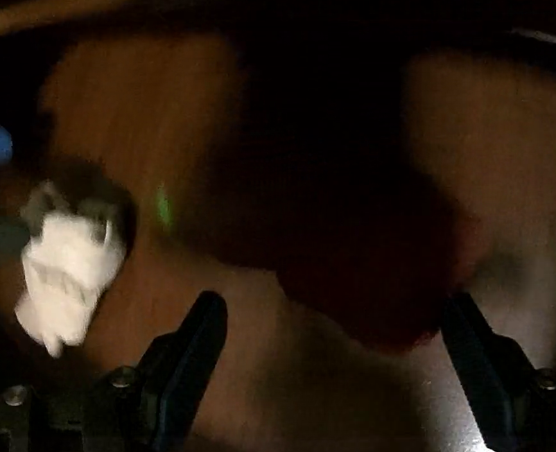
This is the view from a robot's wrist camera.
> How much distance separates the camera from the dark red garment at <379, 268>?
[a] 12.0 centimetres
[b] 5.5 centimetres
a
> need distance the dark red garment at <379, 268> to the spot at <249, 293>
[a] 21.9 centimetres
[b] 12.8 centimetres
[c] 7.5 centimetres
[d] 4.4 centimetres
d
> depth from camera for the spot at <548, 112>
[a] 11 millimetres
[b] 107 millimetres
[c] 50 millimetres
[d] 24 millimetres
b
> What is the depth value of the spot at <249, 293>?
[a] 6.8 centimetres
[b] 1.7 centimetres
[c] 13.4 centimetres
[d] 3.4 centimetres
c
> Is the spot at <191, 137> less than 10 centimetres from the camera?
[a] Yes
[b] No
b
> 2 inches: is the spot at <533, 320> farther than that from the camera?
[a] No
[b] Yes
b
